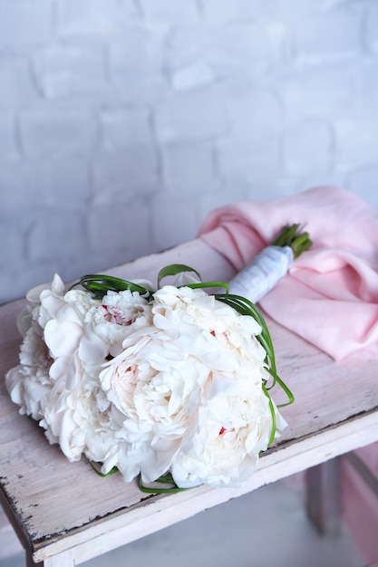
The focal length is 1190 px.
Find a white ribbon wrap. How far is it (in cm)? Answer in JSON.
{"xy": [262, 273], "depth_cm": 135.0}
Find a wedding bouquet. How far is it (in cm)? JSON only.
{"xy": [150, 379], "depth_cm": 106.7}
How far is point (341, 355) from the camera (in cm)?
127.8
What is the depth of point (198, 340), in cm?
106.2
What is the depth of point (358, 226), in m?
1.44
